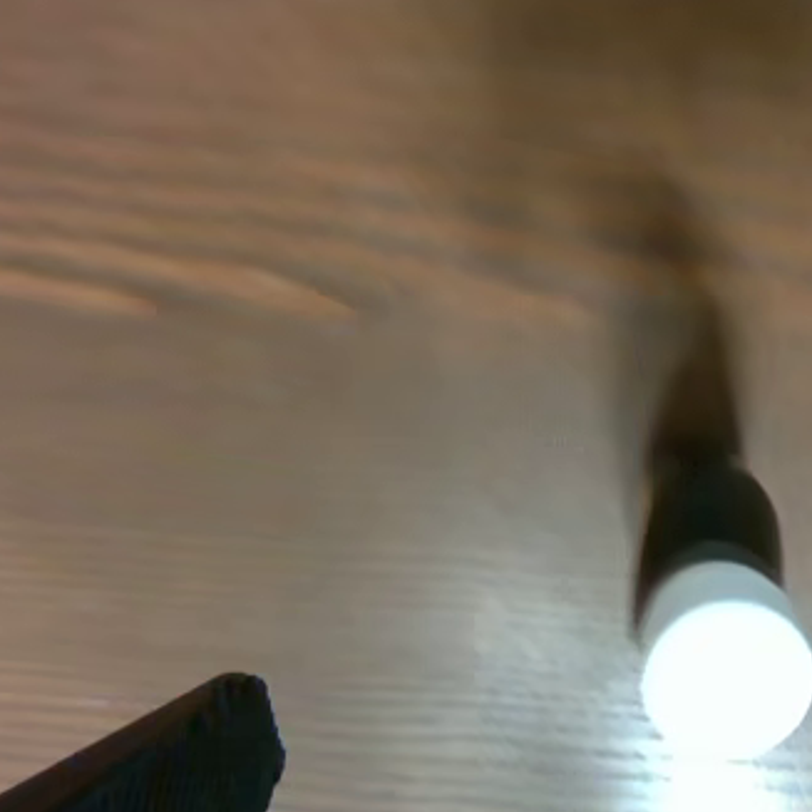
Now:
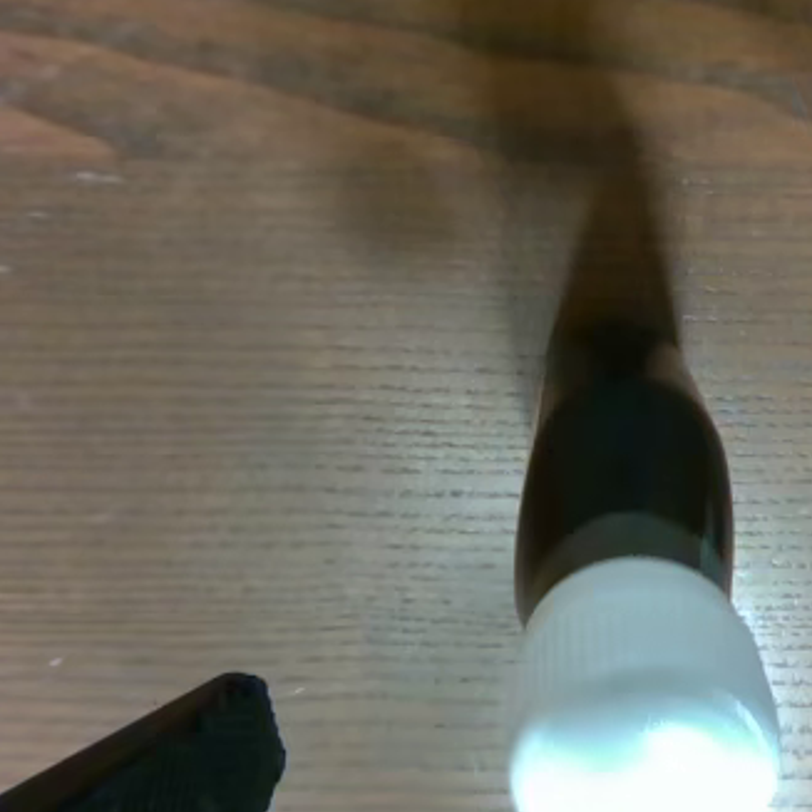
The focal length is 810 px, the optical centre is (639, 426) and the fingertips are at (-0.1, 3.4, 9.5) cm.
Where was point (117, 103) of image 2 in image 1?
[362, 279]
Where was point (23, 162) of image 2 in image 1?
[292, 319]
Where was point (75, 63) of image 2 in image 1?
[338, 253]
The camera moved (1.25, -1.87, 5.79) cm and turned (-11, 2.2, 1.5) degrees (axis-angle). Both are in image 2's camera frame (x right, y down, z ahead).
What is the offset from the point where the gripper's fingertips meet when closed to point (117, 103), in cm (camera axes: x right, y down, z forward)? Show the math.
Match in image 1: (362, 279)
Lens distortion: small
Corrected for the turn = (362, 279) rotated by (11, -2.2, -1.5) degrees = (304, 115)
Shift in x = 304 - 117 = 187 px
Pixels from centre = 304 - 639 = -335 px
Depth = (focal length · move right - pixels from centre · move ahead) / shift = (810 · 1.25 - (-335) · 5.79) / 187 = (1012.5 - (-1939.65)) / 187 = 2952.15 / 187 = 15.8 cm
Right of the camera ≈ -10.3 cm
Down from the camera ≈ -6.4 cm
Offset = (right, down, depth) - fingertips = (-10.3, -6.4, 15.8) - (-0.1, 3.4, 9.5) = (-10.2, -9.8, 6.3) cm
Between the fingers? no
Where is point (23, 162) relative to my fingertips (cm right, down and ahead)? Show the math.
Match in image 1: (292, 319)
Lens distortion: small
Corrected for the turn = (292, 319) rotated by (11, -2.2, -1.5) degrees = (233, 161)
Shift in x = 233 - 23 = 210 px
Pixels from centre = 233 - 639 = -406 px
Depth = (focal length · move right - pixels from centre · move ahead) / shift = (810 · 1.25 - (-406) · 5.79) / 210 = (1012.5 - (-2350.74)) / 210 = 3363.24 / 210 = 16.0 cm
Right of the camera ≈ -12.4 cm
Down from the camera ≈ -5.3 cm
Offset = (right, down, depth) - fingertips = (-12.4, -5.3, 16.0) - (-0.1, 3.4, 9.5) = (-12.3, -8.7, 6.5) cm
Between the fingers? no
